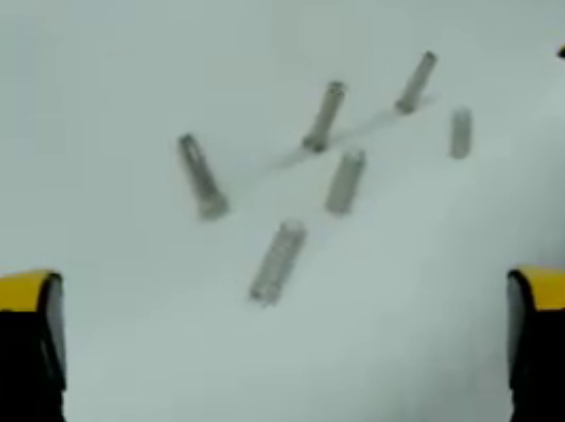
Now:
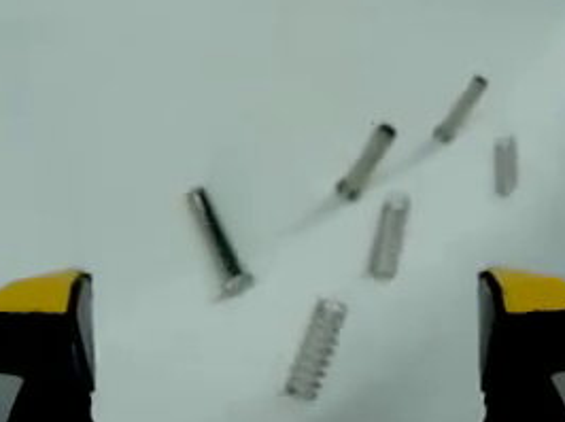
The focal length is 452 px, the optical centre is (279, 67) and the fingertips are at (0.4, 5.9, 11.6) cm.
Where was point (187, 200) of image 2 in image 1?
[177, 144]
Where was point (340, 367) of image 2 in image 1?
[299, 280]
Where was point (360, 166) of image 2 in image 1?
[322, 125]
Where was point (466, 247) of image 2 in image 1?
[421, 196]
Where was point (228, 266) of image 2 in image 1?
[208, 194]
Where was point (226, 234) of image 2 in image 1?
[208, 171]
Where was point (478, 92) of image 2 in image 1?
[430, 66]
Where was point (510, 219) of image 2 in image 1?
[465, 177]
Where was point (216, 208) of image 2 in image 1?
[202, 151]
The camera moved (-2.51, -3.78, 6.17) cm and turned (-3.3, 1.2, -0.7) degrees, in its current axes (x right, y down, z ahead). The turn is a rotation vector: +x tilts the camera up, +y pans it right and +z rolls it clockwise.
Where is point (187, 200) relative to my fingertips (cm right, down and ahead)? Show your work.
Match in image 1: (177, 144)
Lens distortion: small
Corrected for the turn = (177, 144) rotated by (3.3, -1.2, 0.7) degrees = (167, 116)
Disparity in y = 116 − 200 = -84 px
Pixels from centre = 116 − 67 = 49 px
Depth = (focal length × move down − pixels from centre × move ahead) / disparity = (452 × (-3.78) − 49 × 6.17) / (-84) = (-1708.56 − 302.33) / (-84) = -2010.89 / (-84) = 23.9 cm
Right of the camera ≈ -5.0 cm
Down from the camera ≈ 7.4 cm
Offset = (right, down, depth) − fingertips = (-5.0, 7.4, 23.9) − (0.4, 5.9, 11.6) = (-5.4, 1.5, 12.3) cm
Between the fingers? no
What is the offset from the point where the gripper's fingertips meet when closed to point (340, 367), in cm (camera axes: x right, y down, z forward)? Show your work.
Match in image 1: (299, 280)
Lens distortion: too large to triangulate
Depth ≈ 18.3 cm
Right of the camera ≈ 3.0 cm
Down from the camera ≈ 14.6 cm
Offset = (right, down, depth) − fingertips = (3.0, 14.6, 18.3) − (0.4, 5.9, 11.6) = (2.6, 8.7, 6.7) cm
Between the fingers? no
